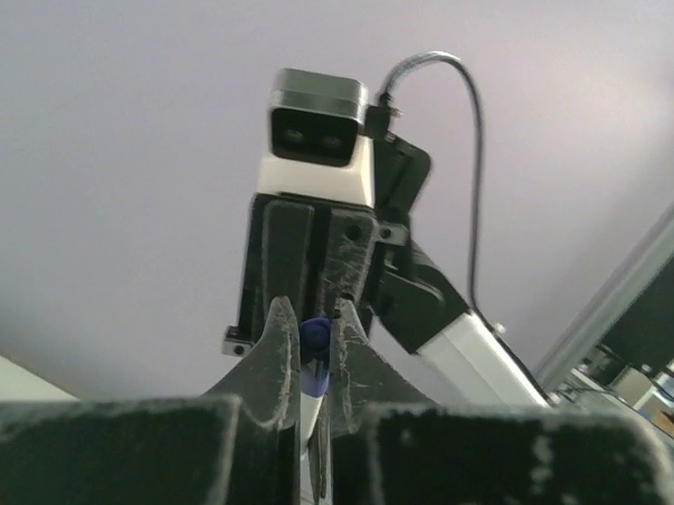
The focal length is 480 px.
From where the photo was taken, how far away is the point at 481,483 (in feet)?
0.102

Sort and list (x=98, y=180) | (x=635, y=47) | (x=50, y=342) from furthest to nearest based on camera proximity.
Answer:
(x=50, y=342) → (x=98, y=180) → (x=635, y=47)

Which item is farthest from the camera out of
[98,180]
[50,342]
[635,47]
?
[50,342]

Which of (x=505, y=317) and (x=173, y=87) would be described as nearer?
(x=173, y=87)

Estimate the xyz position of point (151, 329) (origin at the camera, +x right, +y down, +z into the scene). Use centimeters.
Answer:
(-29.6, 12.2, 75.7)

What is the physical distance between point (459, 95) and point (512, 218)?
0.185 m

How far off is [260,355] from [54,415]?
0.065m

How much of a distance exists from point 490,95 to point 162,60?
1.453 feet

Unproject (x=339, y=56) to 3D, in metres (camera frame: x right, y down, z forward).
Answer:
(0.003, -0.259, 0.632)

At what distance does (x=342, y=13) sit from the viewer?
618mm

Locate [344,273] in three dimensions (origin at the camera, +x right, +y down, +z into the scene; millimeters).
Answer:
(3, 10, 222)

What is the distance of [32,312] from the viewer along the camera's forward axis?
0.757 meters

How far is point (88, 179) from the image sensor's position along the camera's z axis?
0.697 meters

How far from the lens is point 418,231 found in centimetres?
69.2

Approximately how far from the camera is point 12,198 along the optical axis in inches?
27.95

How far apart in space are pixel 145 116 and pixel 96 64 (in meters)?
0.095

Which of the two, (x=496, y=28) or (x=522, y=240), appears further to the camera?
(x=522, y=240)

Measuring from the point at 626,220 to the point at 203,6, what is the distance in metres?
0.643

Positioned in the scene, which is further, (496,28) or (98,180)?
(98,180)

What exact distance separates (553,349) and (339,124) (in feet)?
2.108

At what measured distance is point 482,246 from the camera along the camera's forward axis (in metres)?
0.693

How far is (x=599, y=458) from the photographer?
1.27 inches

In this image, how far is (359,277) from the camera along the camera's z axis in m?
0.223
